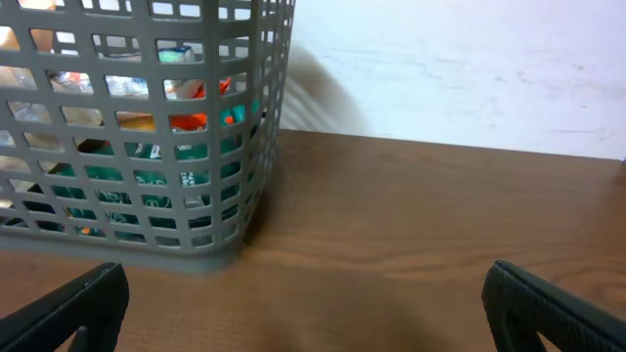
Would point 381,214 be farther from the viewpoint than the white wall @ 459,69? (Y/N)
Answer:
N.
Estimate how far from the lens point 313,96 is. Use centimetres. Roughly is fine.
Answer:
The camera is 60 centimetres from point 313,96.
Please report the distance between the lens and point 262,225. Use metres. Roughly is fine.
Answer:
I'd say 0.38 metres.
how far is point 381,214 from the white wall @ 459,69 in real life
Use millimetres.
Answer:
Roughly 318 millimetres.
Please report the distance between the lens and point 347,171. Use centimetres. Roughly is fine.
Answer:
Looks like 50 centimetres.
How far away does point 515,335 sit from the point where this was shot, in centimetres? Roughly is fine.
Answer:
It's about 8 centimetres away.
